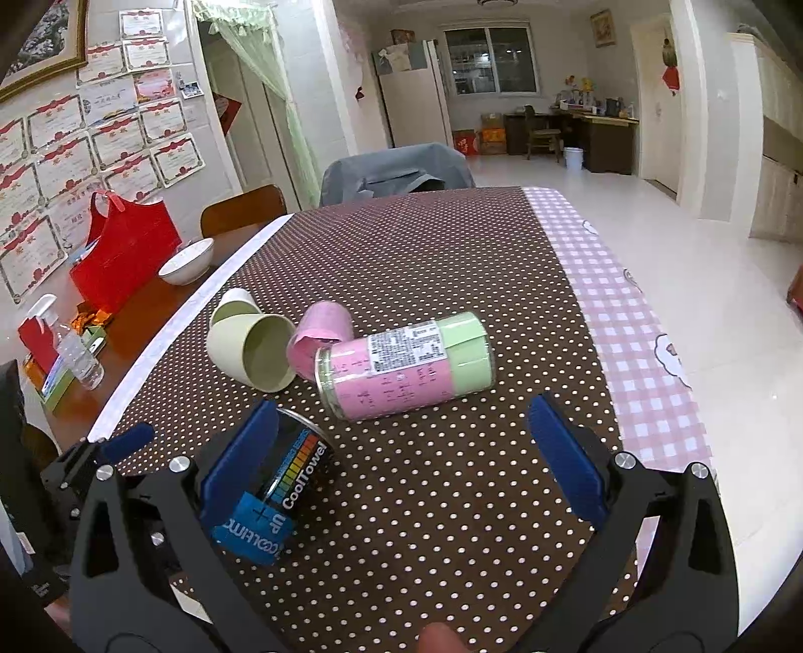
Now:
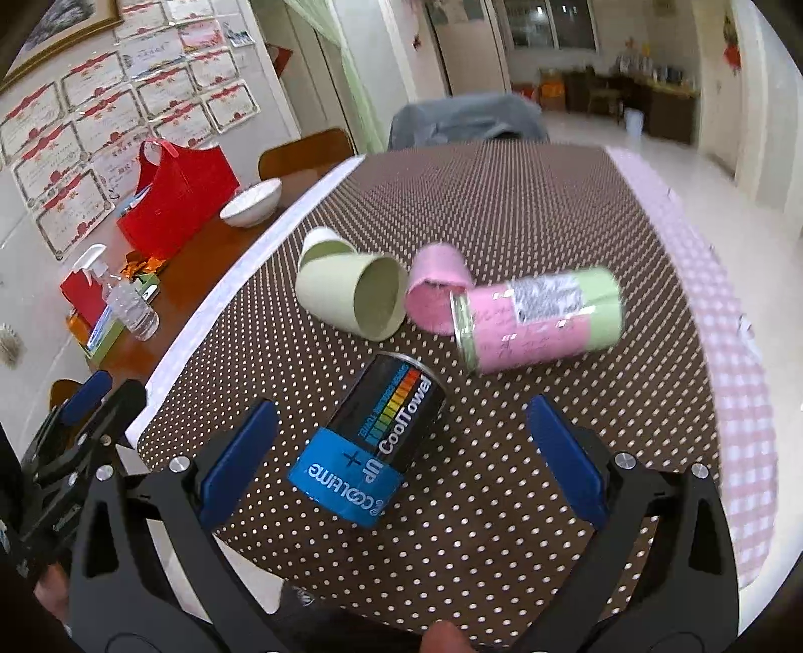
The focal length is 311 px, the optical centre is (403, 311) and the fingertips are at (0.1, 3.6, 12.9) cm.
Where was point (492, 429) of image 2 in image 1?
[366, 473]
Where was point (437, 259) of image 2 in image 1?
[320, 315]
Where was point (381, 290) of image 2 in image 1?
[275, 346]
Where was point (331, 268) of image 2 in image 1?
[229, 328]
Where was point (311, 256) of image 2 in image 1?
[219, 317]
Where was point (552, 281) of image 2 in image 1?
[411, 331]
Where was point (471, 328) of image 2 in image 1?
[332, 380]
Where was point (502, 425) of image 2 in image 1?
[376, 469]
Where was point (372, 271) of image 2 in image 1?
[262, 330]
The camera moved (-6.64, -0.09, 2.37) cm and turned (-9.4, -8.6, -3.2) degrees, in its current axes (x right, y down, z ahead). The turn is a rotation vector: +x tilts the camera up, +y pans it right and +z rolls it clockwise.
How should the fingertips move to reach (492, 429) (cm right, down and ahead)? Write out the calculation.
Same point in image 1: (366, 473)
Lens distortion: too large to triangulate
Depth by eye ~ 21.2 cm
Right of the camera ~ 6.6 cm
Down from the camera ~ 8.7 cm
Offset = (right, down, depth) - fingertips = (6.6, 8.7, 21.2) - (0.1, 3.6, 12.9) = (6.5, 5.1, 8.3) cm
Between the fingers? no
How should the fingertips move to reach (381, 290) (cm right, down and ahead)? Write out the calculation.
Same point in image 1: (275, 346)
Lens distortion: too large to triangulate
Depth by eye ~ 30.2 cm
Right of the camera = (x - centre x) * depth / focal length = (381 - 403) * 30.2 / 311 = -2.1 cm
Down from the camera = (y - centre y) * depth / focal length = (290 - 311) * 30.2 / 311 = -2.0 cm
Offset = (right, down, depth) - fingertips = (-2.1, -2.0, 30.2) - (0.1, 3.6, 12.9) = (-2.2, -5.6, 17.3) cm
Between the fingers? no
